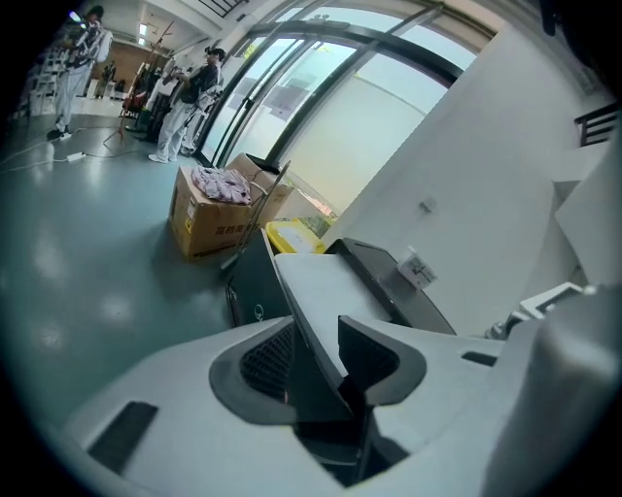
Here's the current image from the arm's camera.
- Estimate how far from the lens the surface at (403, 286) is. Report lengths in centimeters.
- approximately 39.8 centimeters
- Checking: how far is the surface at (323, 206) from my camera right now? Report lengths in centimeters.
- approximately 130.5 centimeters
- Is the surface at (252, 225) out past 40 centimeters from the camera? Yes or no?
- yes
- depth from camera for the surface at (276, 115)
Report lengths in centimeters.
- approximately 125.4 centimeters
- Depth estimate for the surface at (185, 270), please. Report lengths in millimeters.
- approximately 740 millimeters
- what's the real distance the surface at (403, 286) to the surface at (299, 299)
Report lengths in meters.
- approximately 0.396 meters
